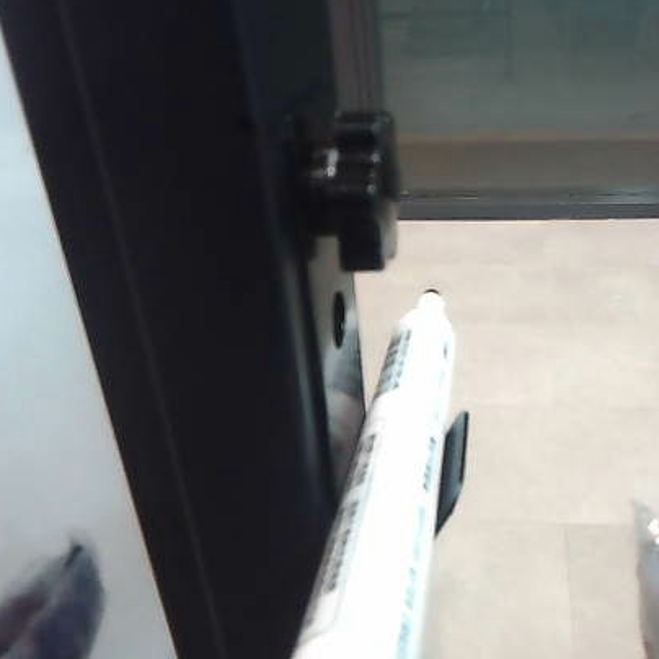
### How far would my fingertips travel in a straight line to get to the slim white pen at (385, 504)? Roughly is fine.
around 13 mm

